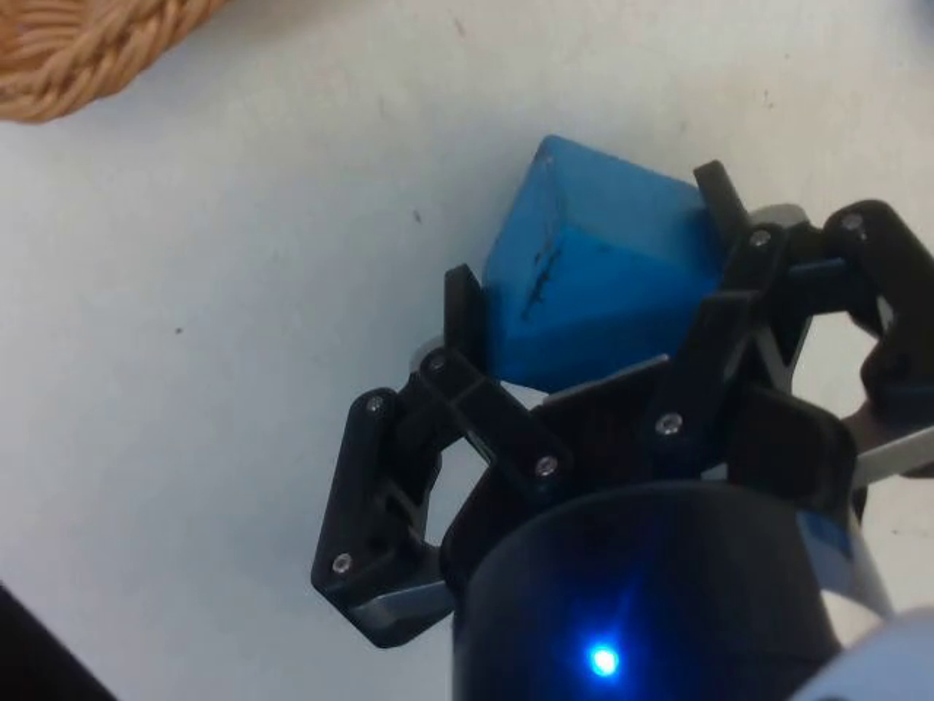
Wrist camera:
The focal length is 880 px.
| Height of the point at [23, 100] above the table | 7 cm |
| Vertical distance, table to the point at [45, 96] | 7 cm |
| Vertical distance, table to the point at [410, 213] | 0 cm |
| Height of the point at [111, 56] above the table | 7 cm |
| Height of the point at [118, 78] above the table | 6 cm |
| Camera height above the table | 29 cm |
